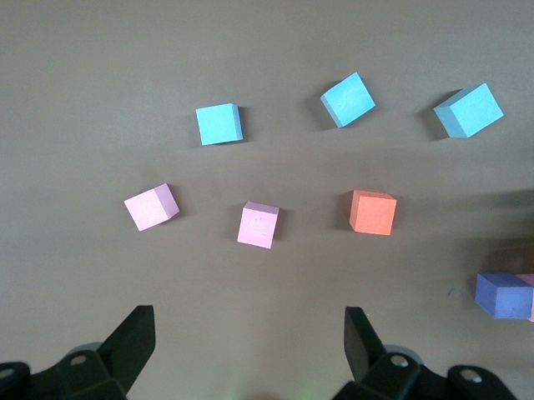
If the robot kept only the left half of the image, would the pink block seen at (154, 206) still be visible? Yes
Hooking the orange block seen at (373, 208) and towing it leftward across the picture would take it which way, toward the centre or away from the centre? Toward the centre
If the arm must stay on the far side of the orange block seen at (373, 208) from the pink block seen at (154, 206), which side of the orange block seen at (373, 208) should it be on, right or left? Right
